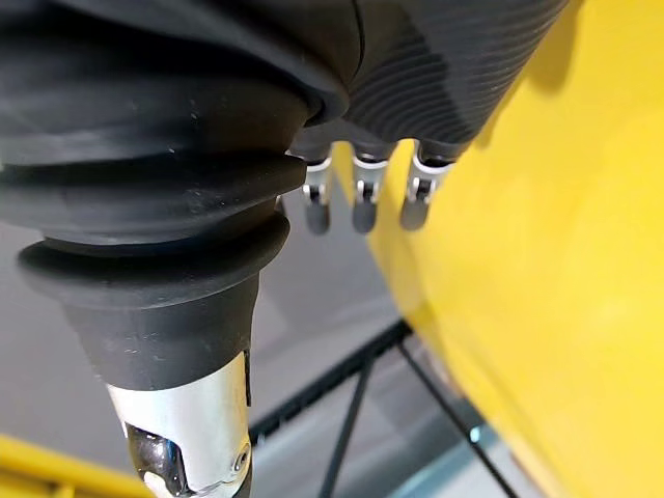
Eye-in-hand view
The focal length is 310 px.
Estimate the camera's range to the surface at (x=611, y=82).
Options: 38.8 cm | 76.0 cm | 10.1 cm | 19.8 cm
10.1 cm
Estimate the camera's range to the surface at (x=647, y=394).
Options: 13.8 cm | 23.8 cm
13.8 cm
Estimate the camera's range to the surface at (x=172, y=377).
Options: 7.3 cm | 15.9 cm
7.3 cm
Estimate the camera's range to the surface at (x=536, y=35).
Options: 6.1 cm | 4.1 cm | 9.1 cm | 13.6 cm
6.1 cm
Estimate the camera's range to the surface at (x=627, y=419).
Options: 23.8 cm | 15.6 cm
15.6 cm
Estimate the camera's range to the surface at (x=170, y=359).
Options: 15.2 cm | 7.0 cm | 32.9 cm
7.0 cm
